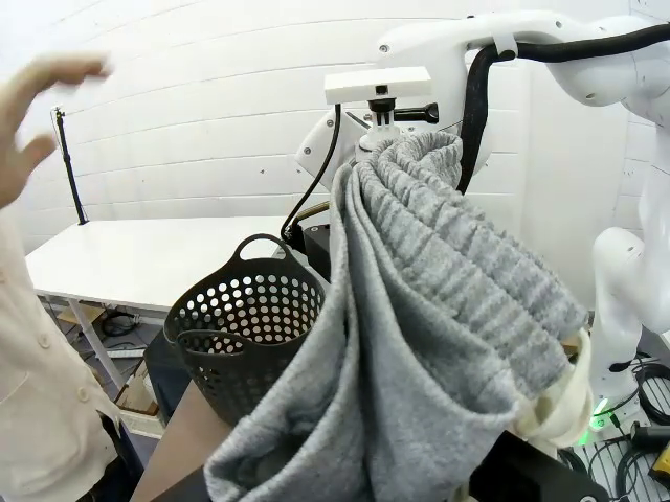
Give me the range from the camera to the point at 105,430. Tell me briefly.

In camera coordinates, the point at 105,430 has a depth of 19.0 inches.

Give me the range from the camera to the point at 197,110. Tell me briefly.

In camera coordinates, the point at 197,110 has a depth of 61.8 inches.

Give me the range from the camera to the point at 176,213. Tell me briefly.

In camera coordinates, the point at 176,213 has a depth of 71.7 inches.

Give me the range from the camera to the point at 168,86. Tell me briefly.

In camera coordinates, the point at 168,86 has a depth of 60.0 inches.

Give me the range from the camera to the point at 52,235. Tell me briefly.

In camera coordinates, the point at 52,235 has a depth of 77.7 inches.

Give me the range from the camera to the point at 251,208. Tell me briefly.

In camera coordinates, the point at 251,208 has a depth of 68.9 inches.

